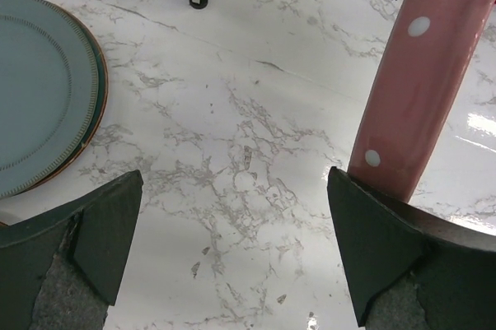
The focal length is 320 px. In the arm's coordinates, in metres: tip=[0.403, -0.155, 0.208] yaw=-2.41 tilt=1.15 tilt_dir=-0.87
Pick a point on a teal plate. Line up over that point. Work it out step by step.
Teal plate: at (33, 72)
Going straight down, the gripper lands at: (224, 204)
Gap right in the image ≈ -0.196 m
Gap up in the image ≈ 0.129 m
Image right, in the arm's axes = (cos(yaw), sin(yaw)) = (cos(-2.41), sin(-2.41)) = (-0.744, -0.668)
Image up, in the arm's axes = (-sin(yaw), cos(yaw)) = (0.668, -0.744)
Move = gap right × image right + gap up × image up = -0.196 × (-0.744, -0.668) + 0.129 × (0.668, -0.744) = (0.232, 0.035) m
Target = tip + move = (0.403, -0.155) + (0.232, 0.035) = (0.635, -0.120) m
Distance to move = √(0.232² + 0.035²) = 0.235 m
Already lined up (within 0.02 m)? 0.235 ≥ 0.02, so no
